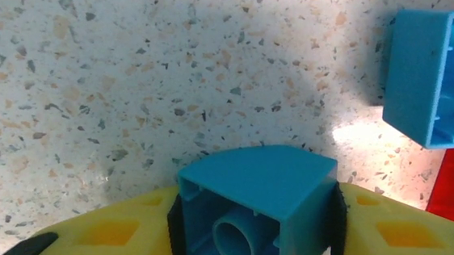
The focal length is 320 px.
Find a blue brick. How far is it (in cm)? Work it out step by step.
Location: (448, 96)
Opposite edges: (447, 11), (447, 148)
Size in pixels = 148 - 11 = 137 px
Actual size ~ 3.1 cm
Depth = focal length * actual size / size in pixels = 320 * 3.1 / 137 = 7.2 cm
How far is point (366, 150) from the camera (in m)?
0.098
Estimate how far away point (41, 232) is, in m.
0.064
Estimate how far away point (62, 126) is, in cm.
8.2
